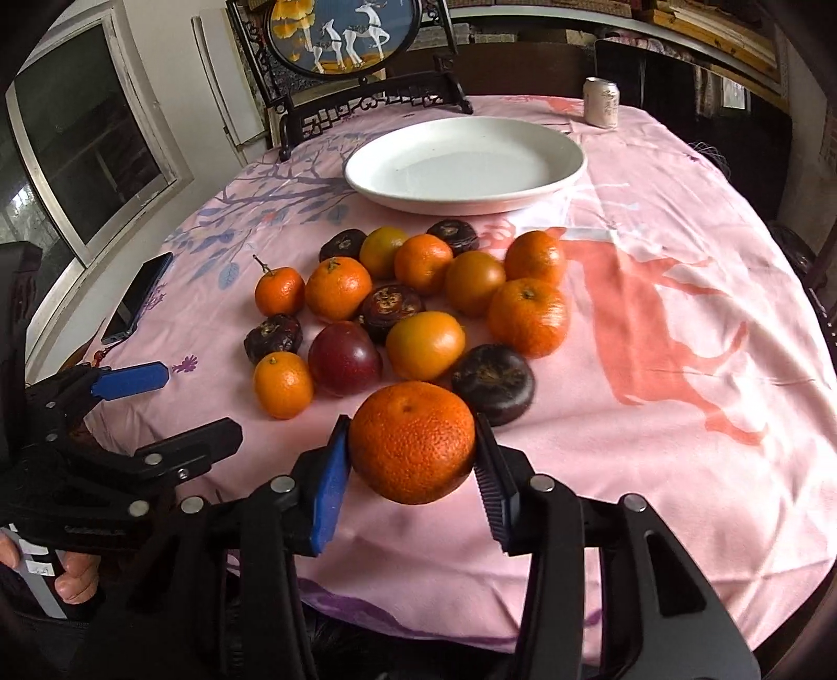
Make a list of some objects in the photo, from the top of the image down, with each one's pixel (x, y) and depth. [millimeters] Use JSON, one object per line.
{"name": "beverage can", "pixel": [601, 97], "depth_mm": 342}
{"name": "white oval plate", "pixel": [467, 165], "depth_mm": 316}
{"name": "yellow-orange citrus fruit", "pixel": [379, 249], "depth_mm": 208}
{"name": "yellow-orange citrus fruit", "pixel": [538, 255], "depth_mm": 171}
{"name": "yellow-orange citrus fruit", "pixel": [422, 262], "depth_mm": 192}
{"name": "yellow-orange citrus fruit", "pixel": [473, 278], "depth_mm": 176}
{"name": "yellow-orange citrus fruit", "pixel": [279, 290], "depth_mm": 207}
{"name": "yellow-orange citrus fruit", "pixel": [335, 291], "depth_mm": 189}
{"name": "yellow-orange citrus fruit", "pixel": [530, 317], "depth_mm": 149}
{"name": "yellow-orange citrus fruit", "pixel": [422, 346], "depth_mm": 154}
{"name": "yellow-orange citrus fruit", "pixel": [283, 383], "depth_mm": 154}
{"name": "yellow-orange citrus fruit", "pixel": [413, 442], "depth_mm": 92}

